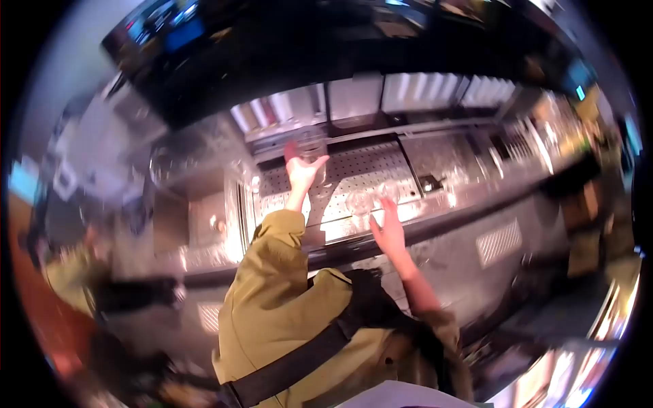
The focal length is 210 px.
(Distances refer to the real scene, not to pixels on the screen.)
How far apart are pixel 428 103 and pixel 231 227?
0.811 meters

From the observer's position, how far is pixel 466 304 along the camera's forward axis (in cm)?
115.3

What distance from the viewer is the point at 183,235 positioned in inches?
36.45

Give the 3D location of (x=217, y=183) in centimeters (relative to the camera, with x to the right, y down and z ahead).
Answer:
(-61.2, -11.9, 102.5)

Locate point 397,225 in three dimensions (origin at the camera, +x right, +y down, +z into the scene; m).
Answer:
(0.171, 0.051, 0.508)

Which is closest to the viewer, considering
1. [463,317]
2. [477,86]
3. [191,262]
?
[477,86]

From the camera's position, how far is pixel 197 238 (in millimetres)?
960

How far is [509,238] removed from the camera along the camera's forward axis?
1269 mm

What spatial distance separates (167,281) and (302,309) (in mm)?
1548

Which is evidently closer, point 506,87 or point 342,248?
point 506,87

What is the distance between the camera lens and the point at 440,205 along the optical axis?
0.664 meters

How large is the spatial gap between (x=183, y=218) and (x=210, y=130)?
0.583 m

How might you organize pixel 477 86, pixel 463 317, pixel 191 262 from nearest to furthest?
1. pixel 477 86
2. pixel 191 262
3. pixel 463 317

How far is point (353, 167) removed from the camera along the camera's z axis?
2.366 ft

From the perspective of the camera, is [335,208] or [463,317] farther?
[463,317]

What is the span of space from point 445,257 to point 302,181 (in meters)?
1.273

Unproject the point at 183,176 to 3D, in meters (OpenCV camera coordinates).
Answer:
(-0.659, -0.132, 0.779)

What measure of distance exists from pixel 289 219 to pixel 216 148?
0.527m

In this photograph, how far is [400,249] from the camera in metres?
0.473

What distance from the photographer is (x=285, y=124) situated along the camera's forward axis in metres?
0.628

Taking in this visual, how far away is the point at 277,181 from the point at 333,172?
198mm

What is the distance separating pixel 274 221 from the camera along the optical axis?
442 mm
